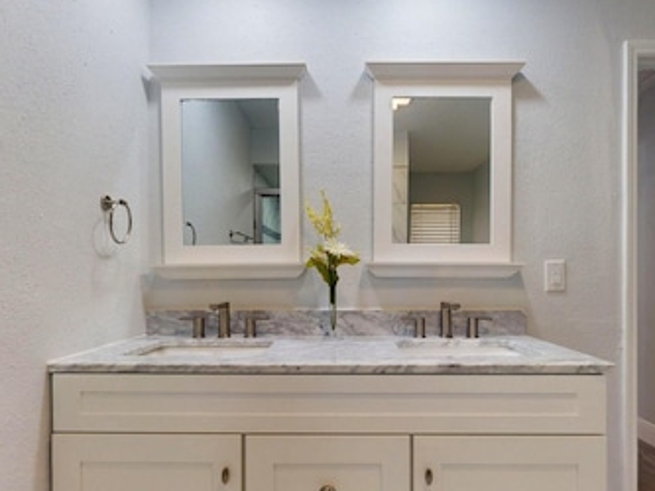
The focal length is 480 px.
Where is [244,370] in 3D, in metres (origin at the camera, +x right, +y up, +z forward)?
(-0.22, -0.34, 1.26)

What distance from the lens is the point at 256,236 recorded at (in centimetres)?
187

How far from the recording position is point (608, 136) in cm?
182

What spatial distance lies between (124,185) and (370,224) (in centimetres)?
90

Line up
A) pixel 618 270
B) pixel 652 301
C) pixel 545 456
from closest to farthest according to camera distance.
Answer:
pixel 545 456
pixel 618 270
pixel 652 301

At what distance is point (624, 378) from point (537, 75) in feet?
3.93

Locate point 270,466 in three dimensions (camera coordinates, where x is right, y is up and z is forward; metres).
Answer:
(-0.15, -0.59, 1.23)

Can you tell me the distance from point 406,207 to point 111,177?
1.05 meters

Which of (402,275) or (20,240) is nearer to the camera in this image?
(20,240)

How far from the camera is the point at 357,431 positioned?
123 cm

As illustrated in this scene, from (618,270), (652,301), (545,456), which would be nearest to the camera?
(545,456)

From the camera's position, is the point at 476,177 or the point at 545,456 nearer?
the point at 545,456

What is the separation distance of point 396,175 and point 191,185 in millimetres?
796

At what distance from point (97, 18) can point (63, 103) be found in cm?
37

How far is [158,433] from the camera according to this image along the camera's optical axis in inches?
49.3

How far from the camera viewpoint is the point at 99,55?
1583 mm

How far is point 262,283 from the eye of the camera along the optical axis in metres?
1.88

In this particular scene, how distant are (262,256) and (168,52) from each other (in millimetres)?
879

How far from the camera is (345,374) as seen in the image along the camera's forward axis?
1.25m

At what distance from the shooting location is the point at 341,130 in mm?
1889

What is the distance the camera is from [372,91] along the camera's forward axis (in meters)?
1.88

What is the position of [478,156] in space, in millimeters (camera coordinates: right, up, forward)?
(583, 337, 1840)
